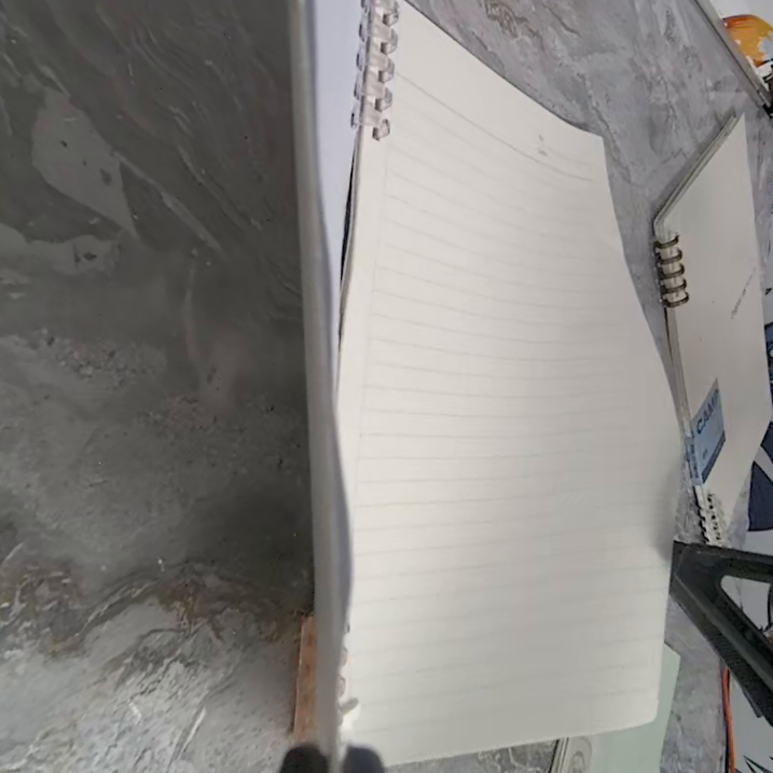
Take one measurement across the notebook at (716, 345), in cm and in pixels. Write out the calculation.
Real size ≈ 27.3 cm
Endpoints: (697, 161), (734, 512)
Size in pixels = √((734 − 697)² + (512 − 161)²) = 353 px
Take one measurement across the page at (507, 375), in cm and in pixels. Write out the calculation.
Real size ≈ 29.8 cm
Endpoints: (500, 77), (516, 743)
Size in pixels = √((516 − 500)² + (743 − 77)²) = 666 px
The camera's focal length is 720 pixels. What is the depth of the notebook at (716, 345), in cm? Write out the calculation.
Distance from the camera = focal length × real size / size in pixels = 720 × 27.3 / 353 = 55.7 cm
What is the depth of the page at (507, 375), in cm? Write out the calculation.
Distance from the camera = focal length × real size / size in pixels = 720 × 29.8 / 666 = 32.2 cm
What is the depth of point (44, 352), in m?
0.181
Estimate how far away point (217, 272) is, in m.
0.217
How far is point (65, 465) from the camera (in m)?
0.187
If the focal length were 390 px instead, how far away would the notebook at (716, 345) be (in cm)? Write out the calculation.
Distance from the camera = focal length × real size / size in pixels = 390 × 27.3 / 353 = 30.2 cm
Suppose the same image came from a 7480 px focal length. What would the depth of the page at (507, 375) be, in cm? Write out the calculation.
Distance from the camera = focal length × real size / size in pixels = 7480 × 29.8 / 666 = 334.7 cm
